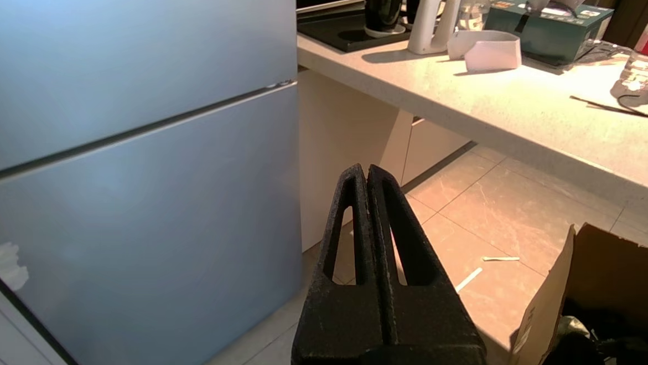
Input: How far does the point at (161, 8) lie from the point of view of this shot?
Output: 523 millimetres
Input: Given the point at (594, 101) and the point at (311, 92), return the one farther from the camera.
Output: The point at (311, 92)
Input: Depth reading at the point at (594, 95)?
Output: 614 millimetres
